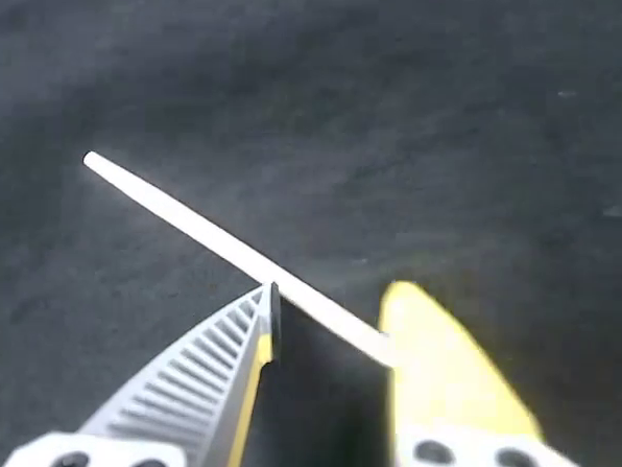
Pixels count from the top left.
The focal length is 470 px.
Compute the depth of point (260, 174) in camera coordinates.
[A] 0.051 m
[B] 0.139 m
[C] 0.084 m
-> [B] 0.139 m
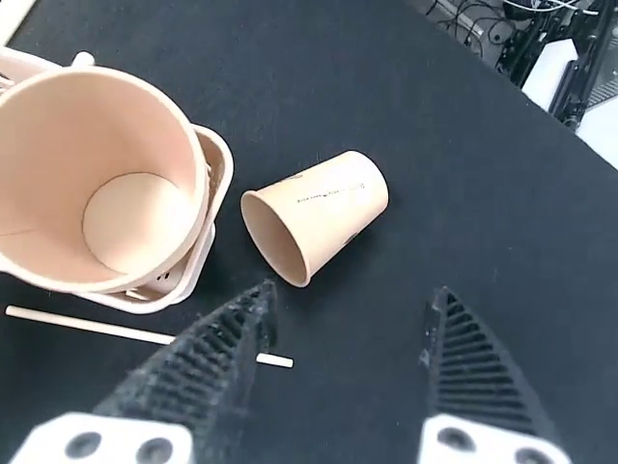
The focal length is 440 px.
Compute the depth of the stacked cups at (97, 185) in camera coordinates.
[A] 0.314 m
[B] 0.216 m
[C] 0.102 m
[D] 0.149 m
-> [B] 0.216 m
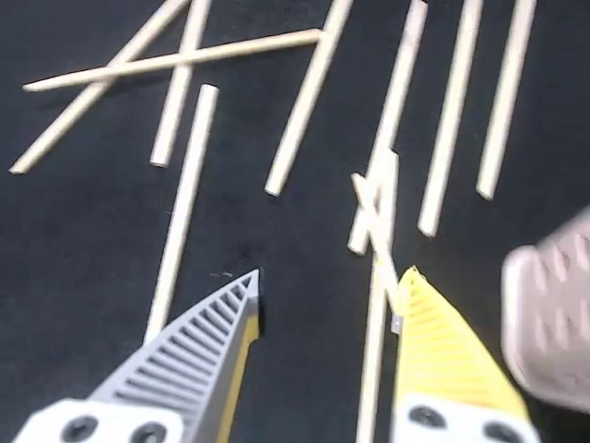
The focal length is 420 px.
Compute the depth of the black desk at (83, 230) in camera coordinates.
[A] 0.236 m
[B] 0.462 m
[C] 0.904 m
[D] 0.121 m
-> [A] 0.236 m
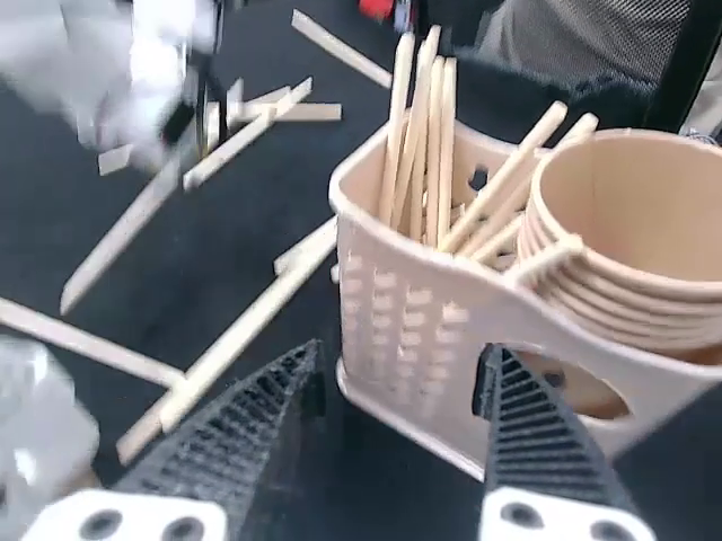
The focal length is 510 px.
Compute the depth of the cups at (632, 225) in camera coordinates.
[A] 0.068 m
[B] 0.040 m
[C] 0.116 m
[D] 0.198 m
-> [D] 0.198 m
